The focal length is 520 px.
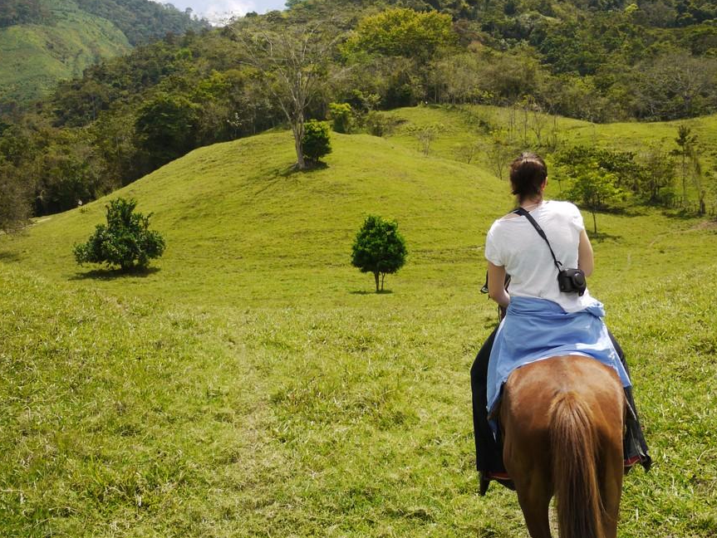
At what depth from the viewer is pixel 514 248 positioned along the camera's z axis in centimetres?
429

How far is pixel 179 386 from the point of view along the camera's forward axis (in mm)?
8633

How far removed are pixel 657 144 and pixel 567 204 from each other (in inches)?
2778

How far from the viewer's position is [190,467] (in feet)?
21.7

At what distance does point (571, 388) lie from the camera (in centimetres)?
348

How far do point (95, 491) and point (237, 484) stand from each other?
1466 mm

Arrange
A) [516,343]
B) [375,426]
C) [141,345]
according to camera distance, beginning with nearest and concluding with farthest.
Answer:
[516,343] < [375,426] < [141,345]

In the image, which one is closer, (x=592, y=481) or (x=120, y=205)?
(x=592, y=481)

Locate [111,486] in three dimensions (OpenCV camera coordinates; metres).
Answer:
(-2.71, 2.45, 6.16)

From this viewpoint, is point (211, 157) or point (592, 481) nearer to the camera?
point (592, 481)

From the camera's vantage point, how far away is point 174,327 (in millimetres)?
11332

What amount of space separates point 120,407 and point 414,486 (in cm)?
434

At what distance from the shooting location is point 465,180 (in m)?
54.7

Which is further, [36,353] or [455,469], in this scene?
[36,353]

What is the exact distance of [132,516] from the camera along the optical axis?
5805 millimetres

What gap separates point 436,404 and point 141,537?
4.36 metres

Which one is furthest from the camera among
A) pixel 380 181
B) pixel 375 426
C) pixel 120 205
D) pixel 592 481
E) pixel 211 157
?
pixel 211 157

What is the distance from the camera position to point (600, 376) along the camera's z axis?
3.65m

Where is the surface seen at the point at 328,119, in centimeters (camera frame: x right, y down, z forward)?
(-369, -2052, 7494)

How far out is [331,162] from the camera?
182ft

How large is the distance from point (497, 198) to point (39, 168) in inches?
2231

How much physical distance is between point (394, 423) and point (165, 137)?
79709mm

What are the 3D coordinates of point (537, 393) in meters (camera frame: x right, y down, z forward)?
(1.29, 0.89, 3.60)
